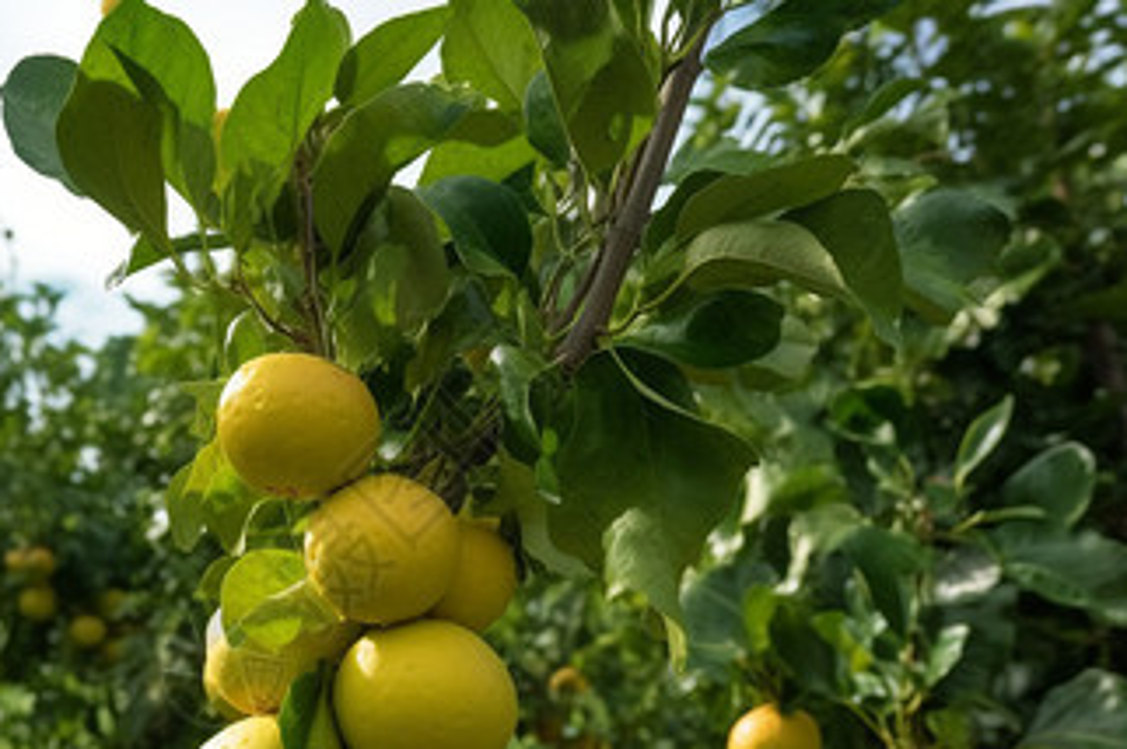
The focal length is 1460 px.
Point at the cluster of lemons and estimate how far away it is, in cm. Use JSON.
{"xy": [358, 642], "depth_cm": 61.5}
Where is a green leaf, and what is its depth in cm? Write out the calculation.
Pixel: (642, 481)
Edges: (617, 355), (670, 621)
Span in the image = √((670 − 617)² + (621 − 355)²) = 271 px
True span ≈ 10.9 cm
Distance from the camera = focal length × true span ÷ span in the image = 1460 × 10.9 ÷ 271 = 58.7 cm
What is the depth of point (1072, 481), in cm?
137.4
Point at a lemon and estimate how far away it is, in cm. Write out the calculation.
Pixel: (425, 701)
Edges: (334, 691), (516, 712)
Span in the image = √((516 − 334)² + (712 − 691)²) = 183 px
True span ≈ 7.2 cm
Distance from the camera = focal length × true span ÷ span in the image = 1460 × 7.2 ÷ 183 = 57.4 cm
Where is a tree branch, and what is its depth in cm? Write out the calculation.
Pixel: (631, 211)
Edges: (568, 369), (705, 29)
Span in the image = √((705 − 568)² + (369 − 29)²) = 367 px
True span ≈ 14.8 cm
Distance from the camera = focal length × true span ÷ span in the image = 1460 × 14.8 ÷ 367 = 58.9 cm
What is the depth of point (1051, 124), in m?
1.960
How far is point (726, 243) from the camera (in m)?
0.565
